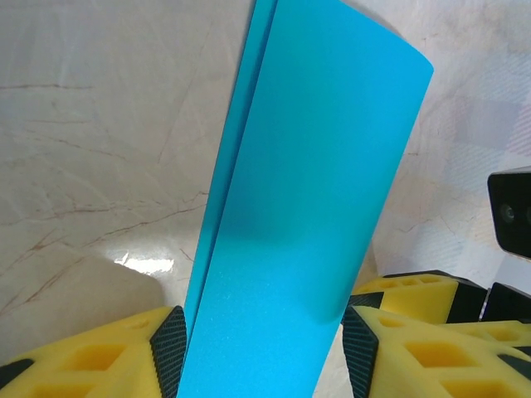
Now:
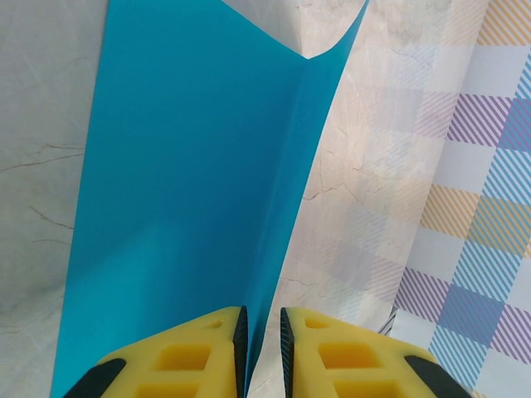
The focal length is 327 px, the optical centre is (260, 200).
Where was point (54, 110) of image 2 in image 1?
[210, 160]
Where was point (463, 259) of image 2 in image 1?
out of view
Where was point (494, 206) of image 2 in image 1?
out of view
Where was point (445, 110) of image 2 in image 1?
out of view
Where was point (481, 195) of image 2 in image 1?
out of view
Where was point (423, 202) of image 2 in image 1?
hidden
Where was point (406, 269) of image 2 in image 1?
hidden
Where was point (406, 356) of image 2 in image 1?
on the gripper
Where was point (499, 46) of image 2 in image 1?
out of view
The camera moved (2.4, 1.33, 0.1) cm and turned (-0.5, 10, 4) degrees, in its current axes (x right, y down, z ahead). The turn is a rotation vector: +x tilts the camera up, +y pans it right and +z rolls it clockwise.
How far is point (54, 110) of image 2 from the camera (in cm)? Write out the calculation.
Match in image 1: (210, 160)
Lens distortion: small
Corrected for the turn = (210, 160) rotated by (0.5, -10, -4) degrees = (146, 161)
Disparity in x = 146 - 54 = 92 px
Pixels from centre = 146 - 260 = -114 px
Depth = (focal length × move right - pixels from centre × move ahead) / disparity = (327 × 2.4 - (-114) × 0.1) / 92 = (784.8 - (-11.4)) / 92 = 796.2 / 92 = 8.7 cm
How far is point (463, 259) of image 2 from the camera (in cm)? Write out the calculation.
Match in image 1: out of view, so can't triangulate
Estimated depth ≈ 59.3 cm
